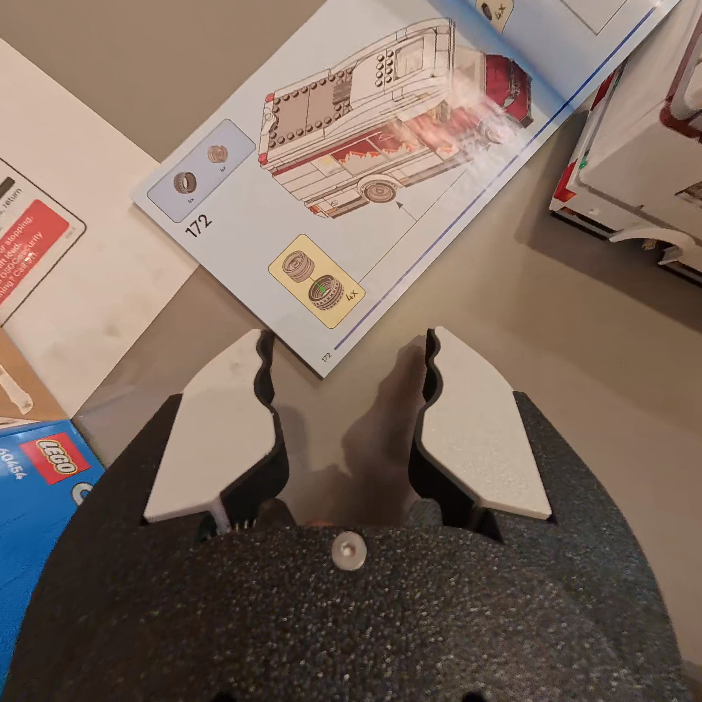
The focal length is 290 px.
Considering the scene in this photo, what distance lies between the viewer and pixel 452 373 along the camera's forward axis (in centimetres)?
9.7

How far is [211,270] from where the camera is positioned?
14.3 centimetres

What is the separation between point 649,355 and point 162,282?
0.25 metres

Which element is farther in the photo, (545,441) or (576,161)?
(576,161)

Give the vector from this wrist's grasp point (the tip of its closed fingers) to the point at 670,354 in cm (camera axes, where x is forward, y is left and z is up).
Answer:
(1.3, -17.1, -1.2)

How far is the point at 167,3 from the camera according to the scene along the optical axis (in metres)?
0.15

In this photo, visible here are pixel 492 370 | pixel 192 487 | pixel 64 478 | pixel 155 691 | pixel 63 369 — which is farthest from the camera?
pixel 63 369

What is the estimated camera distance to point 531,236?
15.4 cm

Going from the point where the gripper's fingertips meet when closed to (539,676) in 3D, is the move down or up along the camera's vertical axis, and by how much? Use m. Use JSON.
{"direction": "down", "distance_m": 0.051}

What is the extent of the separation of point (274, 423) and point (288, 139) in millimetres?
141

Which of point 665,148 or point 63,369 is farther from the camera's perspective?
point 63,369

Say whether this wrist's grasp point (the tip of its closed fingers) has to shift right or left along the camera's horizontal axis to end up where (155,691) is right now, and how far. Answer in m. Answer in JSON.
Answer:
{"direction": "left", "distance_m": 0.024}

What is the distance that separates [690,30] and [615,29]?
33mm

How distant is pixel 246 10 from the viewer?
5.81 inches

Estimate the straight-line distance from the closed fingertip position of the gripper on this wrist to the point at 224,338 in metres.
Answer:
0.06

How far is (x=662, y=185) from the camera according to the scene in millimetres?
117

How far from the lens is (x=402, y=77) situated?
0.482ft

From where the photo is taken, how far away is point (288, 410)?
14.6cm

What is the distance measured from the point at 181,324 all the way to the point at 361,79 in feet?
0.49

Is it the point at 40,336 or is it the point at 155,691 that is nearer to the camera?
the point at 155,691

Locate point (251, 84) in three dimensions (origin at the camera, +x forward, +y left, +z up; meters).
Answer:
(0.146, 0.049, 0.132)

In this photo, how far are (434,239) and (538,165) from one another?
0.07 metres

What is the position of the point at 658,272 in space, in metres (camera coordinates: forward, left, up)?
(0.158, -0.165, 0.042)

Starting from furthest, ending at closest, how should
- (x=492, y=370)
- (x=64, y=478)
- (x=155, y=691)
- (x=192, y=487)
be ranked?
1. (x=64, y=478)
2. (x=492, y=370)
3. (x=192, y=487)
4. (x=155, y=691)

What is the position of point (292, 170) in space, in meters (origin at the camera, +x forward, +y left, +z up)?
(0.145, 0.029, 0.088)

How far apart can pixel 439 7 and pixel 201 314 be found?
195 mm

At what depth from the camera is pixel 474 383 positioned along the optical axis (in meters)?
0.09
